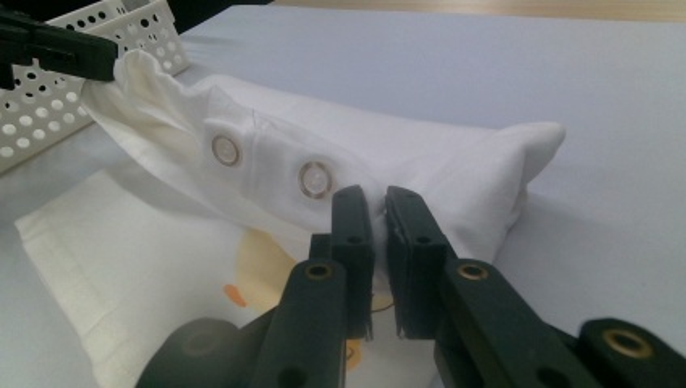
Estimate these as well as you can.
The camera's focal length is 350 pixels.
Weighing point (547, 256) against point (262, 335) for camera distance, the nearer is point (262, 335).
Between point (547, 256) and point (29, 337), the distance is 260 mm.
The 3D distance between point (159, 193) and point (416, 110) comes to 191 mm.
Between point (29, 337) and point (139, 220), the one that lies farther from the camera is point (139, 220).
